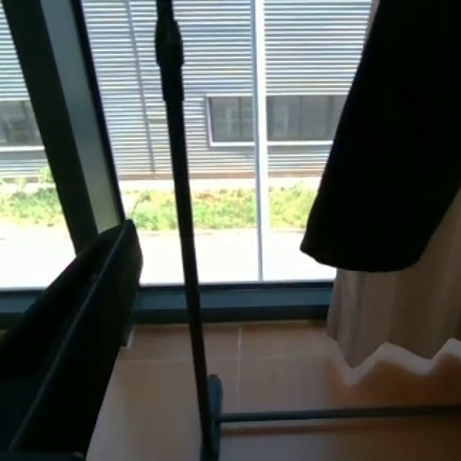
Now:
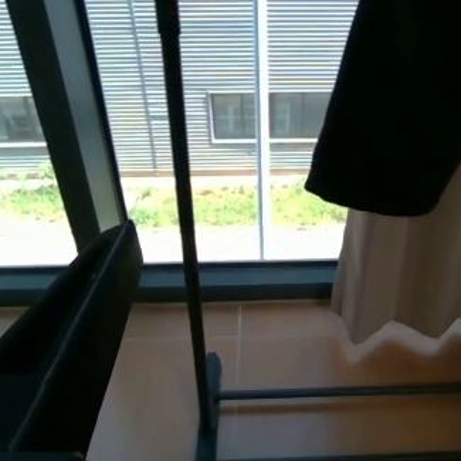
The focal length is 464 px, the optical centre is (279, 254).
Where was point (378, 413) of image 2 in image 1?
[373, 433]
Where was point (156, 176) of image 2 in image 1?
[155, 179]
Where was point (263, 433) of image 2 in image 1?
[260, 451]
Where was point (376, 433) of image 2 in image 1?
[371, 453]
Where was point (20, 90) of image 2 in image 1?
[18, 94]
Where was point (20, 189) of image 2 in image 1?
[19, 193]
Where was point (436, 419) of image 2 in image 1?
[430, 439]
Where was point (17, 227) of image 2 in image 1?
[16, 231]
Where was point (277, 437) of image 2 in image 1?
[274, 456]
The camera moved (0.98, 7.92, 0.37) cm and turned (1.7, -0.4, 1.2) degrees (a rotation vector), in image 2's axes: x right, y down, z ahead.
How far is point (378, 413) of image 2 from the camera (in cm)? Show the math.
Match in image 1: (373, 433)
Lens distortion: small
Corrected for the turn = (373, 433) rotated by (-1.7, 0.4, -1.2) degrees = (381, 447)
Parallax in y = 447 - 413 = 34 px
Pixels from centre = 447 - 254 = 193 px
Depth = (focal length * move down - pixels from centre * move ahead) / parallax = (464 * 7.92 - 193 * 0.37) / 34 = (3674.88 - 71.41) / 34 = 3603.47 / 34 = 106.0 cm
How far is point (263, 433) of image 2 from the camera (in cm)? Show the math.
Match in image 1: (260, 451)
Lens distortion: small
Corrected for the turn = (260, 451) rotated by (-1.7, 0.4, -1.2) degrees = (267, 468)
Parallax in y = 468 - 433 = 35 px
Pixels from centre = 468 - 254 = 214 px
Depth = (focal length * move down - pixels from centre * move ahead) / parallax = (464 * 7.92 - 214 * 0.37) / 35 = (3674.88 - 79.18) / 35 = 3595.7 / 35 = 102.7 cm
